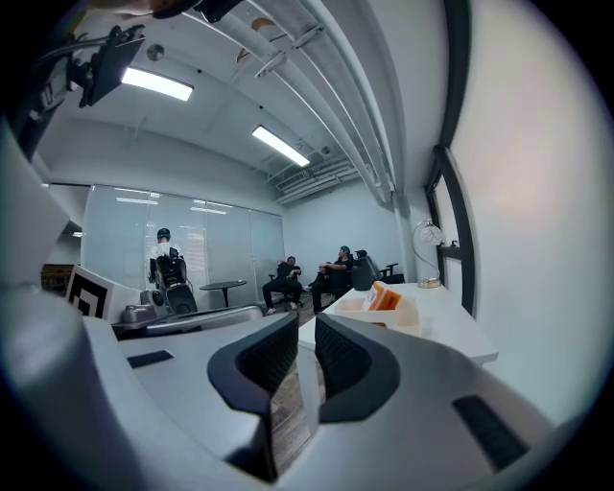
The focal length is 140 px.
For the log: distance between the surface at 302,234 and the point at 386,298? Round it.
370 cm
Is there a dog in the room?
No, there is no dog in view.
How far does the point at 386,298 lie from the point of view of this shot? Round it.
35 cm
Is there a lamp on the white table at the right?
Yes, there is.
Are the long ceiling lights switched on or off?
Switched on
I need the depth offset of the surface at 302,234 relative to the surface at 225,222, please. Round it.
110 cm
